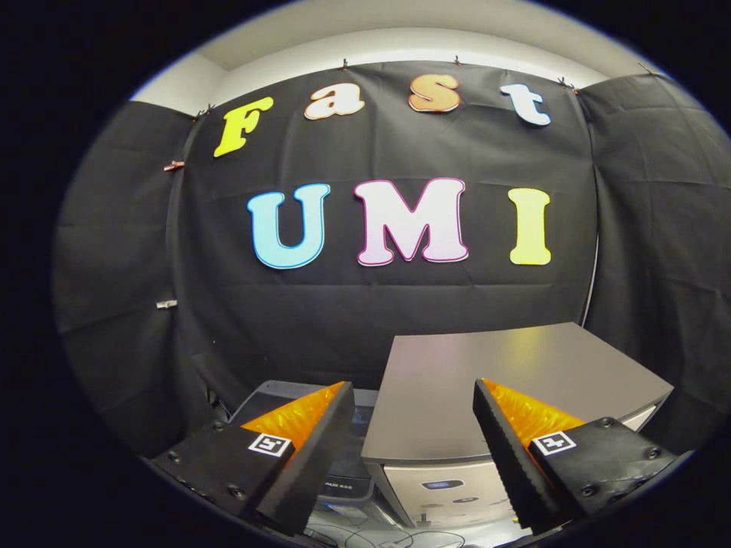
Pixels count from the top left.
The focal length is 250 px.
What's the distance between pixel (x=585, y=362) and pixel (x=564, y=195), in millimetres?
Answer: Roughly 754 millimetres.
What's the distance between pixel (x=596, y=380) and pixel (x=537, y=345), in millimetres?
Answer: Roughly 142 millimetres.
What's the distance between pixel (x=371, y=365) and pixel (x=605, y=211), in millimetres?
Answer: Roughly 1133 millimetres.
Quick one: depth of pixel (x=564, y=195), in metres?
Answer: Roughly 0.646 metres.
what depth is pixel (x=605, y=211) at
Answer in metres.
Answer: Roughly 0.576 metres.
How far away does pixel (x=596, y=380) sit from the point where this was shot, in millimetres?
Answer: Roughly 184 millimetres.
